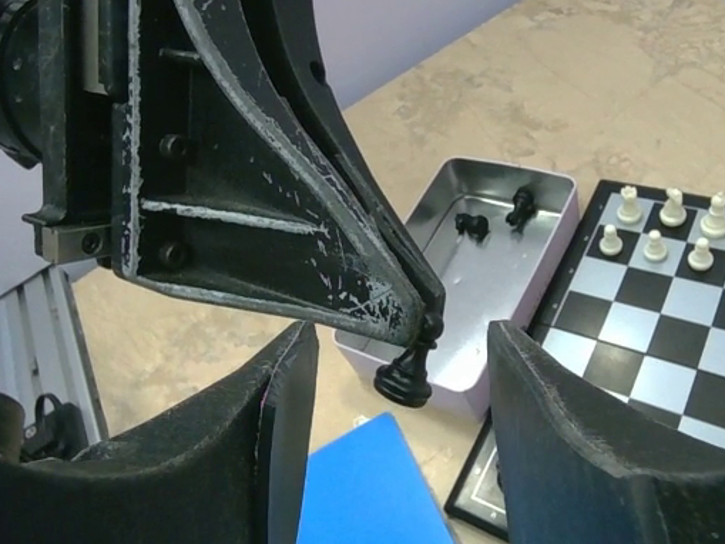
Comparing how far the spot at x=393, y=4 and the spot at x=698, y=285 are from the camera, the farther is the spot at x=393, y=4.
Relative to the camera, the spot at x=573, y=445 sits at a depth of 7.5 centimetres.
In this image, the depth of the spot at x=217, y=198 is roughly 17.0 centimetres.
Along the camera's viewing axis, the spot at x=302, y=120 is 17.2 centimetres out.
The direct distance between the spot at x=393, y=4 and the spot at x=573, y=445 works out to 66.6 centimetres.
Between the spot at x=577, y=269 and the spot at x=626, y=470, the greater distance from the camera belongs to the spot at x=577, y=269.
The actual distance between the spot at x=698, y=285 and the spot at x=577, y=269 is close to 8.1 centimetres.
